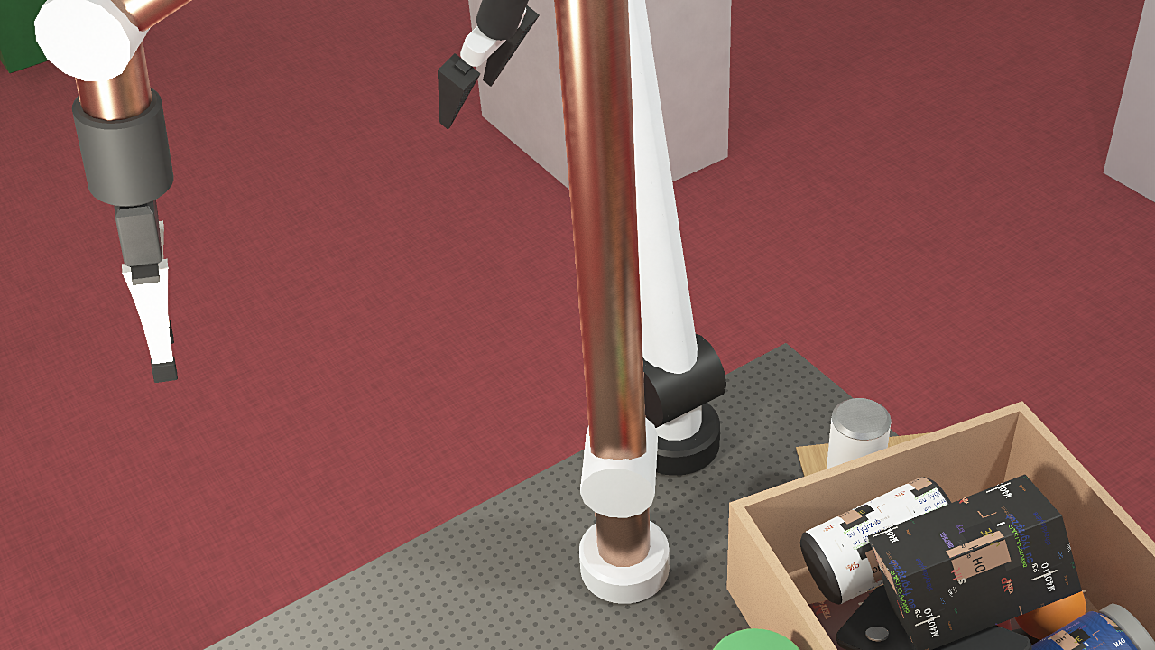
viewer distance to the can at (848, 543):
1.12 m.
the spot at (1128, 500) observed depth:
2.42 m.
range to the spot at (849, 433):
1.22 m.
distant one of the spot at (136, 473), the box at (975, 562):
The spot at (136, 473).
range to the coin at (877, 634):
1.13 m.
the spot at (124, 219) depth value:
1.01 m.
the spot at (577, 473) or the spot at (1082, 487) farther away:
The spot at (577, 473).
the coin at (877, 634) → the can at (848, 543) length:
0.08 m.
